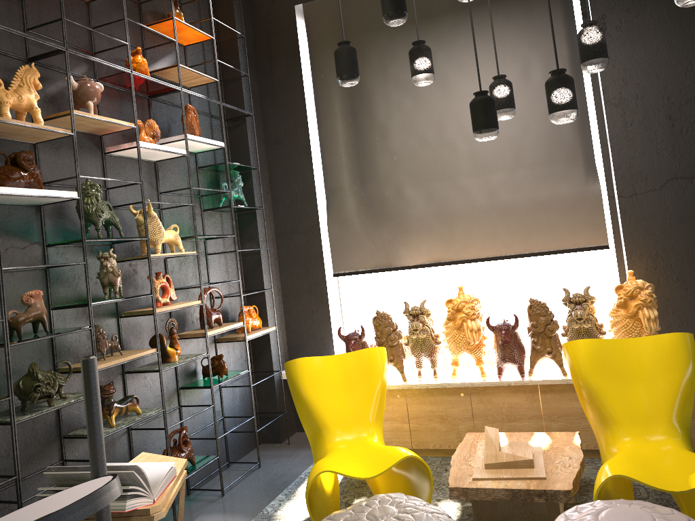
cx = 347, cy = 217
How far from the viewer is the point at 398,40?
16.2 ft

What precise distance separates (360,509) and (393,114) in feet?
10.3

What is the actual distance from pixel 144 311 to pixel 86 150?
3.34ft

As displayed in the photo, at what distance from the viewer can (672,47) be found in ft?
13.3

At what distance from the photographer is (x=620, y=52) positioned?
164 inches

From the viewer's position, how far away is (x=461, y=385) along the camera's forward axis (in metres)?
4.08

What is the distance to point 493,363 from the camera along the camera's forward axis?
4.35 metres

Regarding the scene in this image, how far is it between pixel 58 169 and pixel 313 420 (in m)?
2.06

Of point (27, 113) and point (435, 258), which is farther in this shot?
point (435, 258)

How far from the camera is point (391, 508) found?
8.50 ft

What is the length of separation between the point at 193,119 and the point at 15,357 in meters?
1.98

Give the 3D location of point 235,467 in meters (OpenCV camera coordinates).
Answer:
(-0.84, 1.88, 4.49)

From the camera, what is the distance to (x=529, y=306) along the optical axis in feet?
12.8

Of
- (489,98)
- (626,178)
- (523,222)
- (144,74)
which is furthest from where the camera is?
(523,222)

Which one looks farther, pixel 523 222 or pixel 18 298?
pixel 523 222

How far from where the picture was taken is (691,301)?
13.1ft

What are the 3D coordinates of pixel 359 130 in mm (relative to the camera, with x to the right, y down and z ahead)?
(100, -724, 5029)

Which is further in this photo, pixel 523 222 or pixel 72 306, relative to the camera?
pixel 523 222

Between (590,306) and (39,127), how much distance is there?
335cm

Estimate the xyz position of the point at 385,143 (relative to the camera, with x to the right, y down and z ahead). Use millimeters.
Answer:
(310, -606, 4941)

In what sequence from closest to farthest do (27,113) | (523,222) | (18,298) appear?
(18,298) < (27,113) < (523,222)

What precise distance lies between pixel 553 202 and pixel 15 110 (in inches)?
140

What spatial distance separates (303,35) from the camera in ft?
17.6
